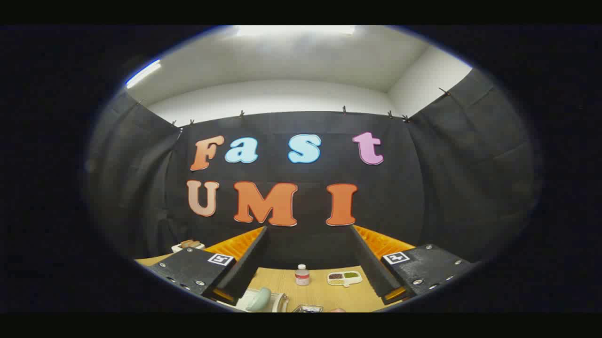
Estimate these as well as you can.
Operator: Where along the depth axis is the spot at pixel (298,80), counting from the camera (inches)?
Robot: 59.4 in
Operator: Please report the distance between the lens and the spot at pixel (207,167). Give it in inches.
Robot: 35.5 in
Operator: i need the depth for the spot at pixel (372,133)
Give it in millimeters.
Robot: 945 mm
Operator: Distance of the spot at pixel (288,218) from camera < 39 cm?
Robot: Nope
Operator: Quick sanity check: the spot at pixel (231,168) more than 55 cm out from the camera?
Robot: Yep
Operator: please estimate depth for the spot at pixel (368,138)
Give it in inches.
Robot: 36.6 in
